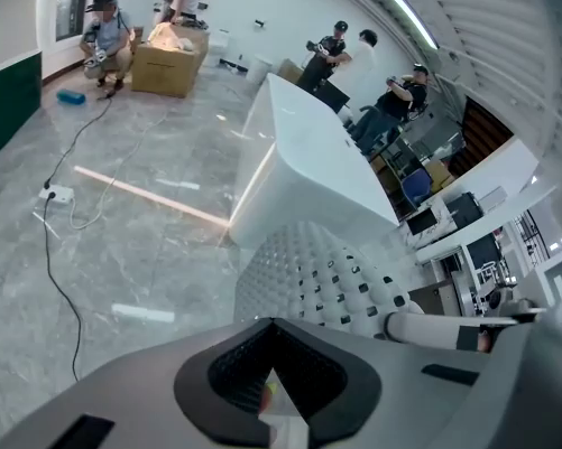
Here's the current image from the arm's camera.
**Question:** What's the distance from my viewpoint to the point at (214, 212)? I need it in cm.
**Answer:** About 93.6 cm.

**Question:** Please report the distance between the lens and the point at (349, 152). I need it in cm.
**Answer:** About 96.2 cm.

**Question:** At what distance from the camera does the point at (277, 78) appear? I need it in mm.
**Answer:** About 1239 mm.

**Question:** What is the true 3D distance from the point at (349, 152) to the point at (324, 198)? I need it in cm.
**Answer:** About 55.9 cm.

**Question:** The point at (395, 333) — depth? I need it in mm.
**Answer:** About 110 mm.

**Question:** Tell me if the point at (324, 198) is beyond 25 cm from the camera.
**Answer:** Yep.

